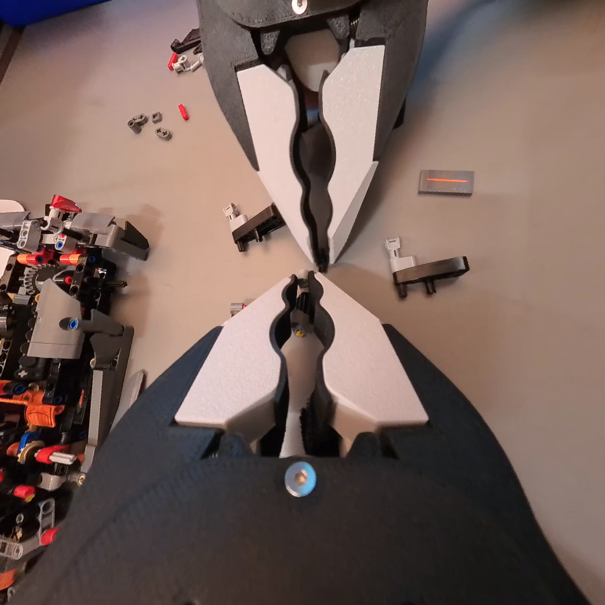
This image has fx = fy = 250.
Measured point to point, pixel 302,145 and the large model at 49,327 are 20.2 cm apart.
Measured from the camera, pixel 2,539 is 14.5 cm away.
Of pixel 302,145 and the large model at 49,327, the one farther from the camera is pixel 302,145.
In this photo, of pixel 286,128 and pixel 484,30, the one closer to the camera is pixel 286,128.
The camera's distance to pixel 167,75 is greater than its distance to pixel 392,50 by 14.1 cm.
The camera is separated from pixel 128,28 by 26.6 cm.
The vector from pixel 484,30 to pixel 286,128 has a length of 19.2 cm.
